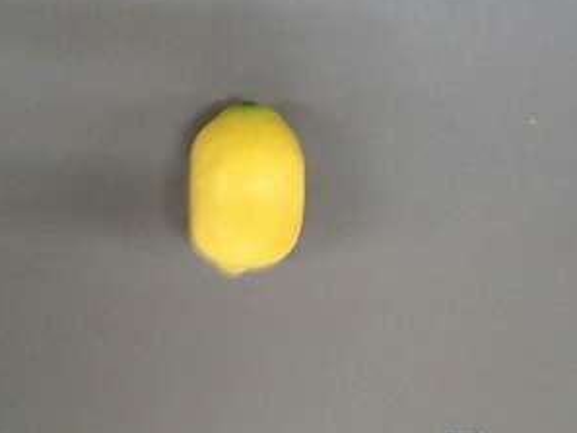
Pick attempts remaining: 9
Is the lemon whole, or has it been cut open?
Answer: The lemon appears whole, with no visible cut.
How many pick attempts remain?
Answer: 9 pick attempts
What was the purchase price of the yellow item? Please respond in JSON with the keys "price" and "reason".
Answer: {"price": null, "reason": "The price cannot be determined from the photo."}
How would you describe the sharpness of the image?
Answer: The image is somewhat soft and lacks fine detail.
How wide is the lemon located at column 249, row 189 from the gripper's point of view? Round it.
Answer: About 6 cm.
